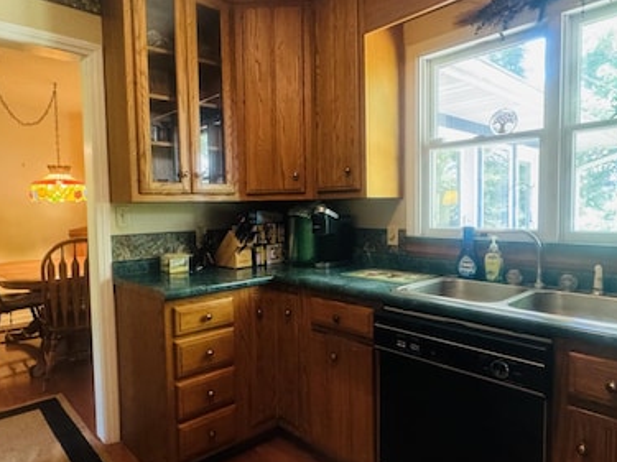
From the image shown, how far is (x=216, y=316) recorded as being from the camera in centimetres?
203

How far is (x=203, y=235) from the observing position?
8.67 feet

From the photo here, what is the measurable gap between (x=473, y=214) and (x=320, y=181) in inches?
32.8

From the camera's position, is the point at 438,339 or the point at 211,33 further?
the point at 211,33

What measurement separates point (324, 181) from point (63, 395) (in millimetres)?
2342

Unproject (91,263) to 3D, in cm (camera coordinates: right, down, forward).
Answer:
(-118, 18, 225)

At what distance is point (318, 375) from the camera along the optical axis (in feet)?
6.80

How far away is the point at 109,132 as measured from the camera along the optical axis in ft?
7.27

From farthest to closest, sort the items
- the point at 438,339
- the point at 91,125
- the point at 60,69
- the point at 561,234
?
the point at 60,69, the point at 91,125, the point at 561,234, the point at 438,339

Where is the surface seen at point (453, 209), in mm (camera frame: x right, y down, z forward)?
(774, -115, 2294)

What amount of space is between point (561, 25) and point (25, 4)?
245 cm

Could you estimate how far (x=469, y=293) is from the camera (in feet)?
6.75

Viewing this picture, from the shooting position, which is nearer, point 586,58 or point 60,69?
point 586,58

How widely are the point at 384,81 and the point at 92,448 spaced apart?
2532 millimetres

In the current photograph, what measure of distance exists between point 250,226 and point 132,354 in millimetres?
953

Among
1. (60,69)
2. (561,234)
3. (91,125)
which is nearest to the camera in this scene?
(561,234)

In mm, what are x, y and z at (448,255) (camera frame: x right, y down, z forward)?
(726, 129, 2229)

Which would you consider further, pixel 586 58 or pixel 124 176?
pixel 124 176

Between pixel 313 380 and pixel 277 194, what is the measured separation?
3.45 ft

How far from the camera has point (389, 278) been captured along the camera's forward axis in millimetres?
2108

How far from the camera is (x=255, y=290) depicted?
220 centimetres

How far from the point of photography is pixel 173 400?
6.29ft

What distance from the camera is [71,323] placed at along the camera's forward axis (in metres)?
3.25
